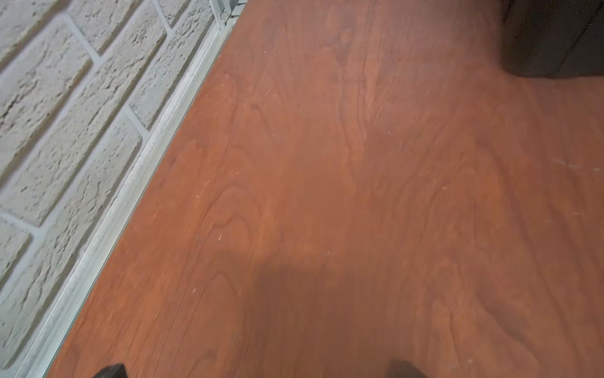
Along the viewing direction, how far away is the spot at [498, 1] in centimetres? ~32 centimetres.
Along the viewing direction, how far away is the spot at [105, 72] in centimetres? ~27 centimetres.
Along the viewing direction, how far away is the spot at [362, 61] in centimetres? ~30 centimetres.
Along the viewing direction, how far away is the spot at [152, 66] in centimetres? ~34 centimetres.
Along the viewing direction, how far away is the spot at [361, 281] in centimetres? ~19 centimetres.
Along the viewing direction, how far away is the spot at [445, 272] in centimetres? ~19 centimetres.
the depth at the spot at [26, 162] in centimetres? ~21 centimetres.
